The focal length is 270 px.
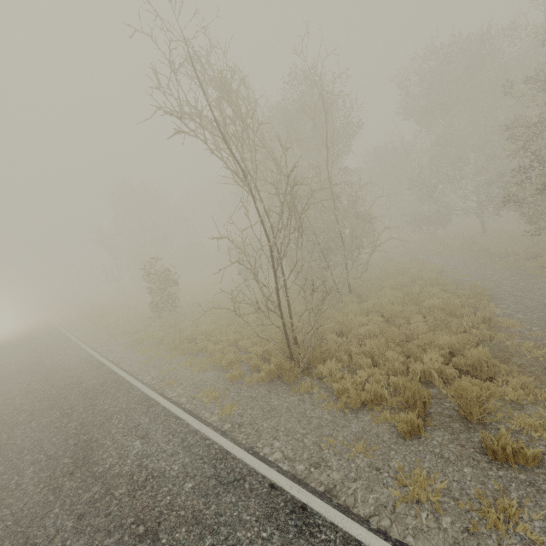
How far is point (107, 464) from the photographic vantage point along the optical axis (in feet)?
16.8

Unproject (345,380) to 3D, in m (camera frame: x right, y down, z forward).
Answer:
(1.66, 2.44, 6.23)

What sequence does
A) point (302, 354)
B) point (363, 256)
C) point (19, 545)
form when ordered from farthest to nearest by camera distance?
point (363, 256) > point (302, 354) > point (19, 545)

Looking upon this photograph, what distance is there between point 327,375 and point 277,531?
344cm

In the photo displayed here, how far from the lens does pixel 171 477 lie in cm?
455

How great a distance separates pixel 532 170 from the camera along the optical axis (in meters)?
12.0

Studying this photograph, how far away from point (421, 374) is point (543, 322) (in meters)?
4.86

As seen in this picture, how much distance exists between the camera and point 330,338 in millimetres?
8266

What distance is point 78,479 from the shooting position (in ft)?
15.9

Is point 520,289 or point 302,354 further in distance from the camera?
point 520,289

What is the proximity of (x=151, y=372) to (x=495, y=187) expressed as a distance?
2469 cm

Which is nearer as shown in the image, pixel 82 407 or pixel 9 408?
pixel 82 407

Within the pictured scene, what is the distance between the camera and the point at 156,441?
18.1ft

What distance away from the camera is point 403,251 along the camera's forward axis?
998 inches

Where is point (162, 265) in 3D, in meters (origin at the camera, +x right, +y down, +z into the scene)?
(-6.35, -0.42, 15.70)

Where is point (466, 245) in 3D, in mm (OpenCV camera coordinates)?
(14975, -2149, 21156)

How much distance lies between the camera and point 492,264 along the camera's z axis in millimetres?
15609

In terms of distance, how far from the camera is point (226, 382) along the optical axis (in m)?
7.77

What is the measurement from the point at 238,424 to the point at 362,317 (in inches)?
234

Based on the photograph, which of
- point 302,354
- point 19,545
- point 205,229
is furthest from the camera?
point 205,229

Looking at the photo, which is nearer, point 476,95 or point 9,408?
point 9,408

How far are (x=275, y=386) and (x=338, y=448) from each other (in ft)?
8.48
